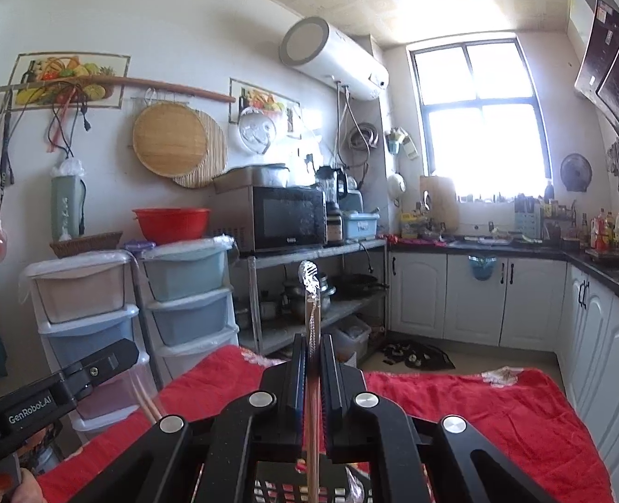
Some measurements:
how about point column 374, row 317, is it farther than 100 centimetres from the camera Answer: Yes
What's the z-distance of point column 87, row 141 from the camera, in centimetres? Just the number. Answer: 82.5
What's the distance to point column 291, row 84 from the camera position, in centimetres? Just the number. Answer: 174.3
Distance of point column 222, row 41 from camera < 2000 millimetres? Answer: Yes
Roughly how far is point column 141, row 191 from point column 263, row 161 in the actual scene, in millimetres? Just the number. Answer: 734
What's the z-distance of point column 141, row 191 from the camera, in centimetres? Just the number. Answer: 104.0
